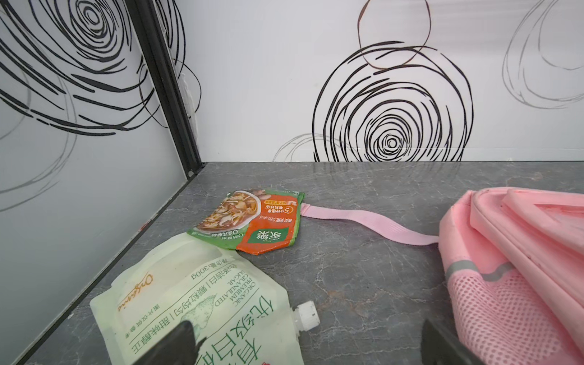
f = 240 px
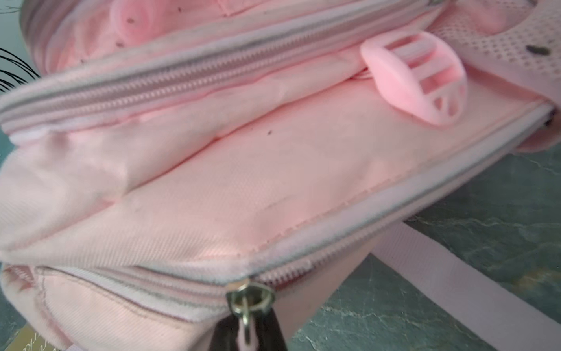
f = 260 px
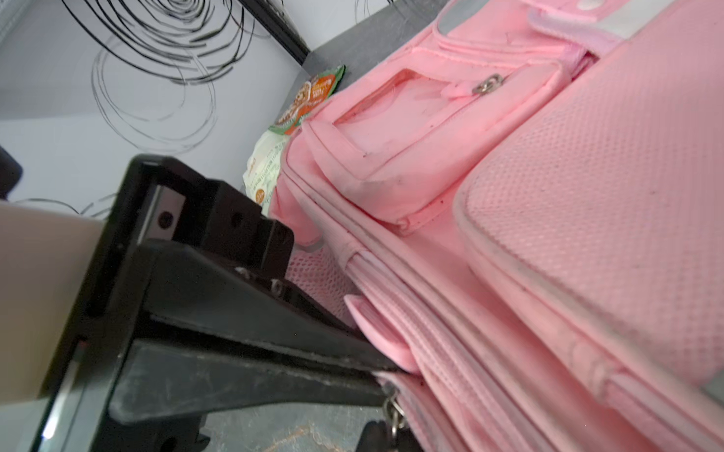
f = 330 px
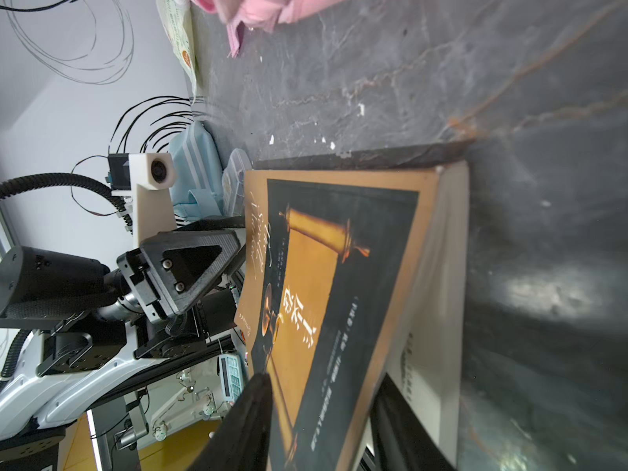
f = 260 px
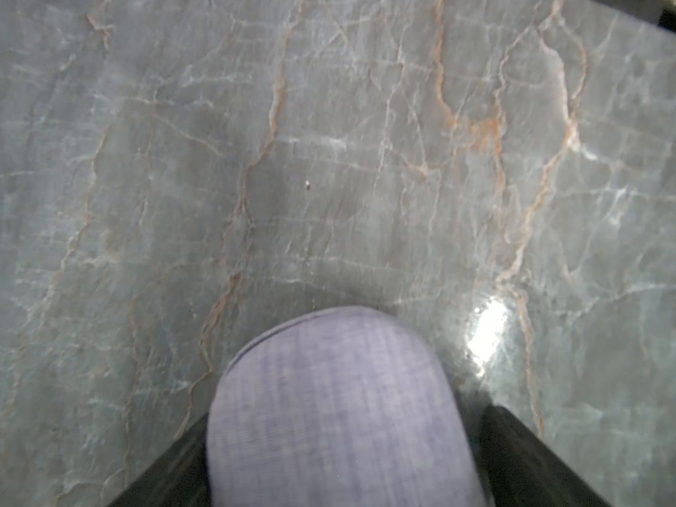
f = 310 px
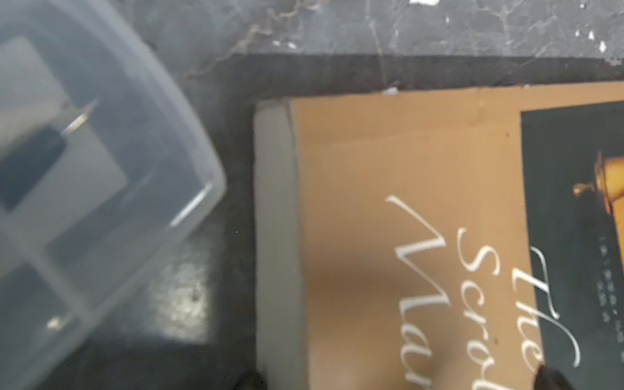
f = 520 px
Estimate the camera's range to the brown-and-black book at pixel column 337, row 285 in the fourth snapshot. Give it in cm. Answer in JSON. {"estimate_cm": 10.9}
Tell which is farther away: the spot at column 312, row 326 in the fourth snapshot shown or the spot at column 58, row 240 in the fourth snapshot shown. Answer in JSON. {"estimate": "spot at column 58, row 240 in the fourth snapshot shown"}
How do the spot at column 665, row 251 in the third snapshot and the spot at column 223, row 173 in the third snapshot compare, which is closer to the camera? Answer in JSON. {"estimate": "spot at column 665, row 251 in the third snapshot"}
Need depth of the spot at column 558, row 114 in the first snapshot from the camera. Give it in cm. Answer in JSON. {"estimate_cm": 41.6}
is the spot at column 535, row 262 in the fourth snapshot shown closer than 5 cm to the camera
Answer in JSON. {"estimate": false}
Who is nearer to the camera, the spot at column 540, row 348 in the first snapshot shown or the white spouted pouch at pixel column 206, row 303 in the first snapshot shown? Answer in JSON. {"estimate": "spot at column 540, row 348 in the first snapshot shown"}
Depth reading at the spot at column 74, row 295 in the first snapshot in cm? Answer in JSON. {"estimate_cm": 32.4}
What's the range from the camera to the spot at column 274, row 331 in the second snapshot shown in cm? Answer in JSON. {"estimate_cm": 7.8}
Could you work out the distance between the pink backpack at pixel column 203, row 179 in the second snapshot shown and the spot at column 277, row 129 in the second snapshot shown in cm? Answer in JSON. {"estimate_cm": 2.9}
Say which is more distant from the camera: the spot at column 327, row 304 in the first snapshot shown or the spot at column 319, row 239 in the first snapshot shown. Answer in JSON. {"estimate": "spot at column 319, row 239 in the first snapshot shown"}
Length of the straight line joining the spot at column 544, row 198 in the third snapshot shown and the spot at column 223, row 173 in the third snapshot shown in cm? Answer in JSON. {"estimate_cm": 73.9}
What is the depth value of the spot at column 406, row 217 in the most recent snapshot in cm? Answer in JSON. {"estimate_cm": 9.8}
